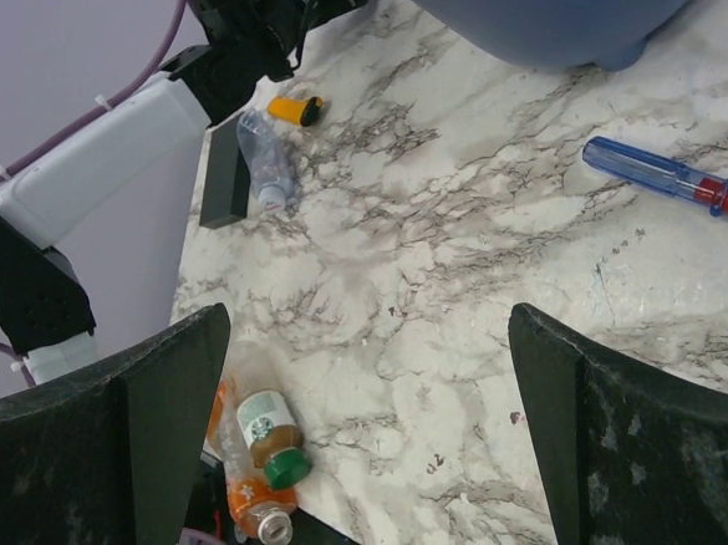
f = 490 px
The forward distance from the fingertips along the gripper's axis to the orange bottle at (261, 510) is 3 centimetres.
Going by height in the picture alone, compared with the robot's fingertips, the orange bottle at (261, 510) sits lower.
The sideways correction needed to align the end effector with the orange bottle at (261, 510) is 11 centimetres left.
